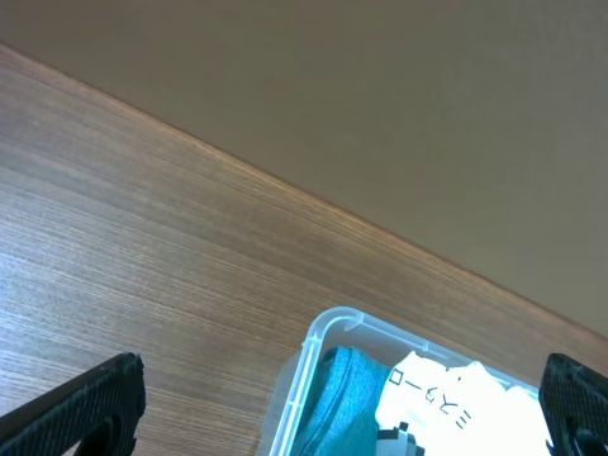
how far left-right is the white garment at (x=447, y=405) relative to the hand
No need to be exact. right: 72 mm
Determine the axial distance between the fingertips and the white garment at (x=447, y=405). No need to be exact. 134 mm
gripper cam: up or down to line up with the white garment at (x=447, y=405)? down
